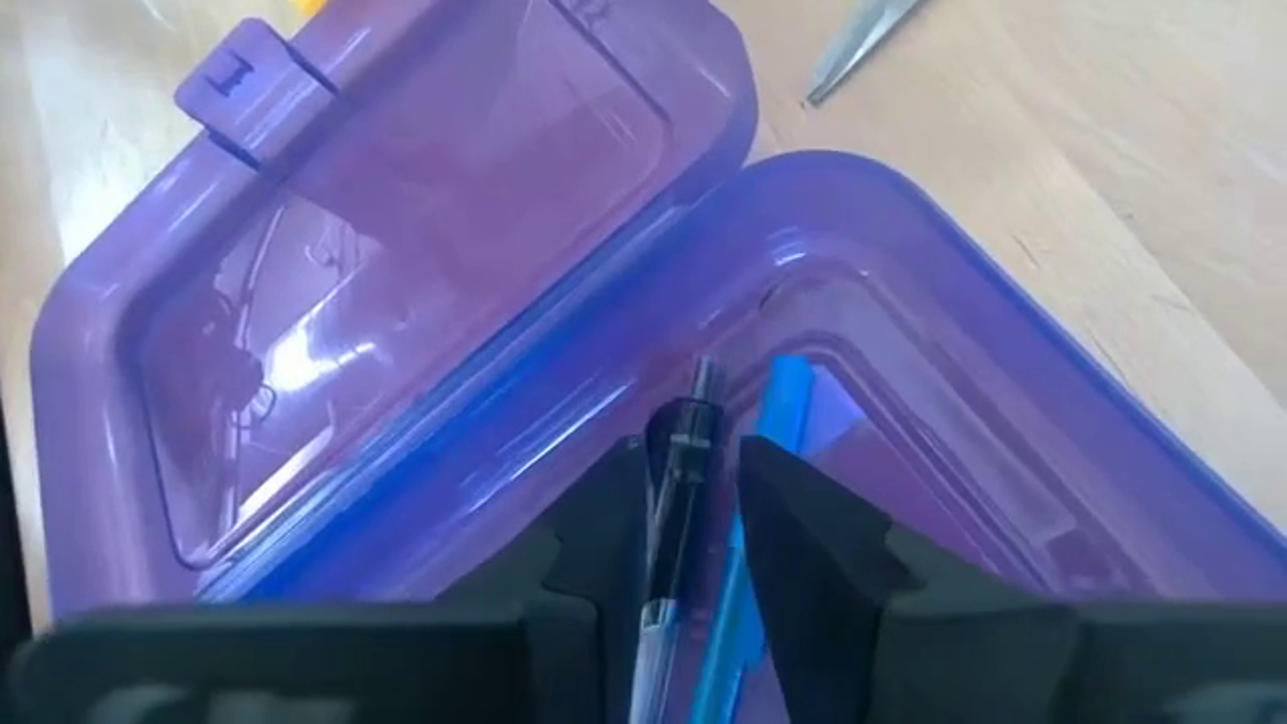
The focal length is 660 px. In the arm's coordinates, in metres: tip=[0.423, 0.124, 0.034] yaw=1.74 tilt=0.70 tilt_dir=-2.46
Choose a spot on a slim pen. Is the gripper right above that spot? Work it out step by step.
Slim pen: pixel (676, 477)
Where the gripper would land: (756, 487)
Gap right in the picture: about -0.013 m
Gap up in the picture: about 0.001 m
Picture right, in the arm's axes = (cos(yaw), sin(yaw)) = (cos(1.74), sin(1.74)) = (-0.168, 0.986)
Picture up, in the arm's axes = (-sin(yaw), cos(yaw)) = (-0.986, -0.168)
Move = gap right * picture right + gap up * picture up = -0.013 * (-0.168, 0.986) + 0.001 * (-0.986, -0.168) = (0.001, -0.013) m
Goal = tip + move = (0.423, 0.124) + (0.001, -0.013) = (0.424, 0.111) m
Length of the move = sqrt(0.001^2 + (-0.013)^2) = 0.013 m
Lined up (within 0.02 m)? 0.013 < 0.02, so yes
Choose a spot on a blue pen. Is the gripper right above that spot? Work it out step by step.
Blue pen: pixel (787, 399)
Where the gripper would land: (756, 487)
Gap right in the picture: about 0.009 m
Gap up in the picture: about 0.018 m
Picture right, in the arm's axes = (cos(yaw), sin(yaw)) = (cos(1.74), sin(1.74)) = (-0.168, 0.986)
Picture up, in the arm's axes = (-sin(yaw), cos(yaw)) = (-0.986, -0.168)
Move = gap right * picture right + gap up * picture up = 0.009 * (-0.168, 0.986) + 0.018 * (-0.986, -0.168) = (-0.019, 0.006) m
Goal = tip + move = (0.423, 0.124) + (-0.019, 0.006) = (0.404, 0.130) m
Length of the move = sqrt((-0.019)^2 + 0.006^2) = 0.01992 m
Lined up (within 0.02 m)? 0.01992 < 0.02, so yes
